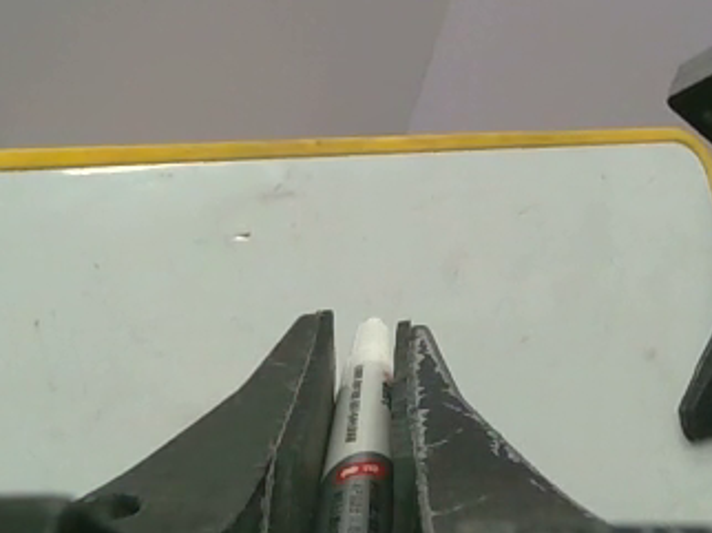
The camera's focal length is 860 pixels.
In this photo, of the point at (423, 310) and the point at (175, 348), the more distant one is the point at (423, 310).
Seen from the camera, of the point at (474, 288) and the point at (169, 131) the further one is the point at (169, 131).
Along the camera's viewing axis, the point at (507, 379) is 10.6 in out.
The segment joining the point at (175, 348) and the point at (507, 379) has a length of 4.1 in.
